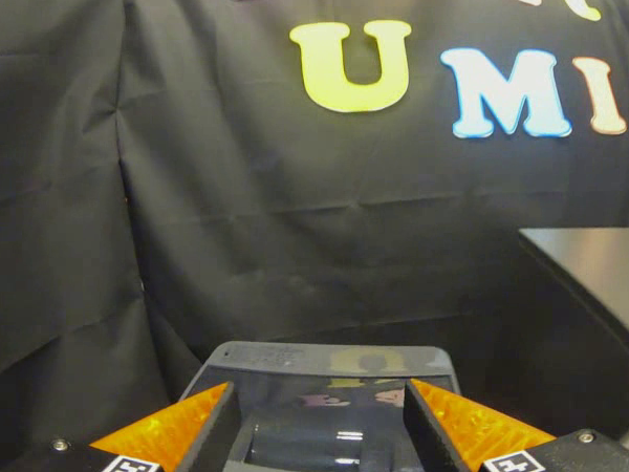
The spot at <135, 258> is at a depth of 69 cm.
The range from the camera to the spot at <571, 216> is 70 cm.
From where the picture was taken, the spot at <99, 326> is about 60 cm away.
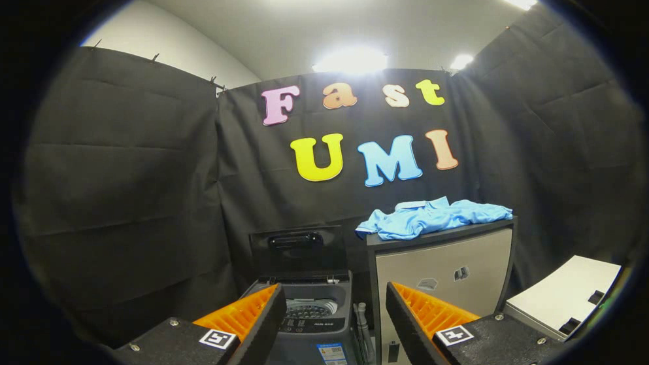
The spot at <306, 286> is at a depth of 68 cm.
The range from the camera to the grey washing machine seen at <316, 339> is 41 cm.
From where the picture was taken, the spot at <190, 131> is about 89 cm away.
